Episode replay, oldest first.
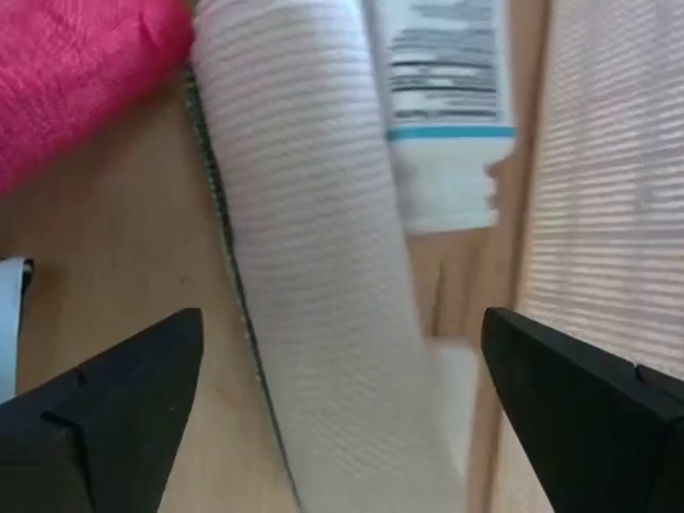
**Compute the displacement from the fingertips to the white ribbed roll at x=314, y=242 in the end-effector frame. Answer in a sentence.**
Reaching the white ribbed roll at x=314, y=242 means the fingers travel 1.0 cm left, 1.5 cm up and 2.2 cm forward.

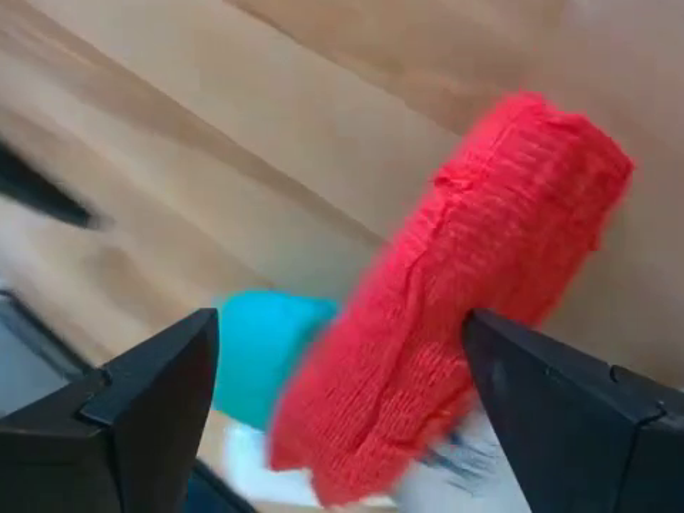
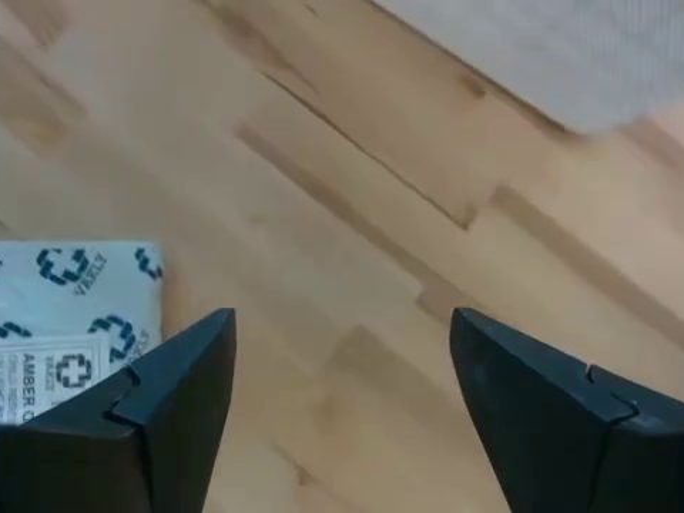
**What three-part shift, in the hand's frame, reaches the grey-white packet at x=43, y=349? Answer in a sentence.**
In the end effector's own frame, reaching the grey-white packet at x=43, y=349 takes a move of 14.7 cm left, 7.1 cm down and 10.6 cm forward.

